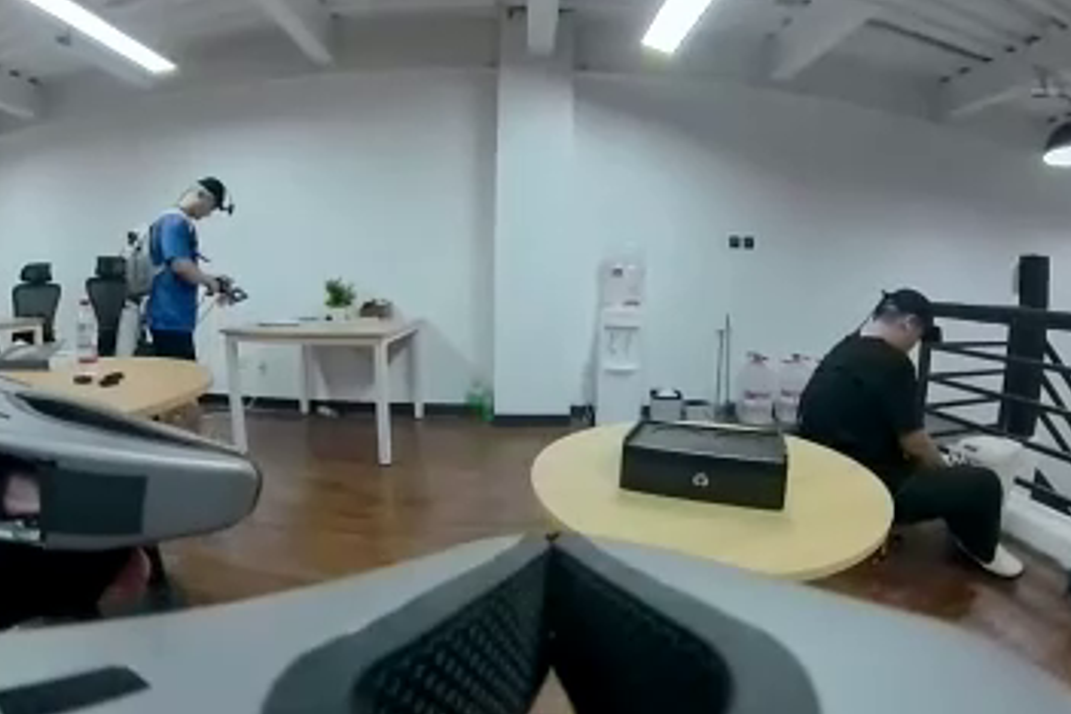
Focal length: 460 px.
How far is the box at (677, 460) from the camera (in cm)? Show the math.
True size ~ 23.7 cm
Edge pixels: (620, 455), (784, 470)
Apparent size = sqrt((784 - 620)**2 + (470 - 455)**2) = 165 px
Distance from the camera = focal length * true size / apparent size = 460 * 23.7 / 165 = 66.1 cm
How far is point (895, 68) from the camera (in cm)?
310.4
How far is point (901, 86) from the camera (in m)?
3.16
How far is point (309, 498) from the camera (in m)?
1.97
